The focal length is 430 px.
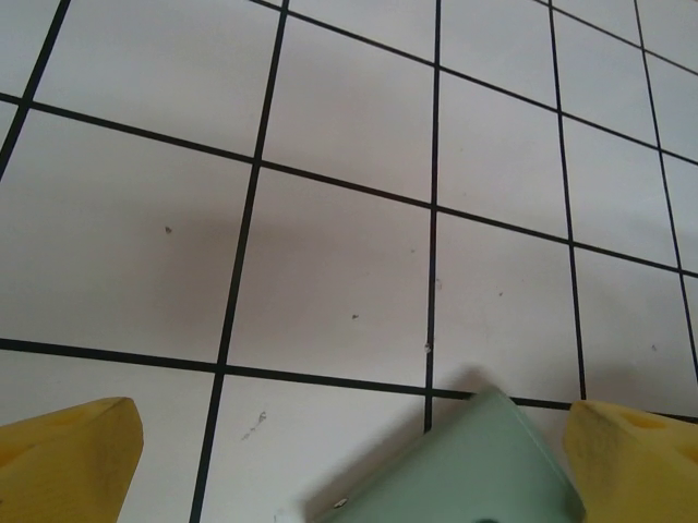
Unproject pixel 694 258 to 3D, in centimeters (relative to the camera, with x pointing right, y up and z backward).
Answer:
(25.3, 0.4, -31.1)

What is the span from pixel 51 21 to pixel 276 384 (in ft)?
0.639

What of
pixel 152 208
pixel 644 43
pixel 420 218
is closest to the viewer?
pixel 152 208

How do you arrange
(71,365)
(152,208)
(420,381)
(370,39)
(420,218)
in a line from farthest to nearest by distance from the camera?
(370,39), (420,218), (420,381), (152,208), (71,365)

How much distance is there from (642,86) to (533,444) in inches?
12.40

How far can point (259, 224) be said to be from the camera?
20.4cm

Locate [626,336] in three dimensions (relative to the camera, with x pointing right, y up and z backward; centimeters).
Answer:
(17.5, -4.5, -26.7)

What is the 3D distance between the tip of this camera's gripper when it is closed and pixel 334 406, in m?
0.104

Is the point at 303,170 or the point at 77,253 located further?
the point at 303,170

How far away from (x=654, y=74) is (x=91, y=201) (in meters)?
0.431

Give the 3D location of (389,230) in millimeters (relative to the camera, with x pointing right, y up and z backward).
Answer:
(23, 18, -228)

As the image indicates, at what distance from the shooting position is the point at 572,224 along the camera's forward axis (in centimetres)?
27.7

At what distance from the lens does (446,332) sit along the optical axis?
8.78 inches

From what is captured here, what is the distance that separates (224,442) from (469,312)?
137 mm

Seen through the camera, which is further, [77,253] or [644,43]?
[644,43]

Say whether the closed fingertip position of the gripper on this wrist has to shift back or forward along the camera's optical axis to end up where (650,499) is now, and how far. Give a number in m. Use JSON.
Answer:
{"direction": "back", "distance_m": 0.023}

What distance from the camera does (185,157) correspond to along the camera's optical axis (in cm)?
20.1

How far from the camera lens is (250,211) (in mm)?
205

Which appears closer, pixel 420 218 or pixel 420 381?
pixel 420 381

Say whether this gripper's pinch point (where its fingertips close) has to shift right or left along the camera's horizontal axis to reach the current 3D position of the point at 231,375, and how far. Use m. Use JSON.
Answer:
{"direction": "left", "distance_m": 0.050}

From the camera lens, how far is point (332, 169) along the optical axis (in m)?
0.226

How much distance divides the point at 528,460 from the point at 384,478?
0.066 metres

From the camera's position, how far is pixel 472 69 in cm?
28.5

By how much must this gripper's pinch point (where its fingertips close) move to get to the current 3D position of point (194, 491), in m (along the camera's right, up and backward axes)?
(-0.060, -0.054, -0.072)

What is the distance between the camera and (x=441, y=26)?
0.286 meters

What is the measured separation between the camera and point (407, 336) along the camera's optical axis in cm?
21.5
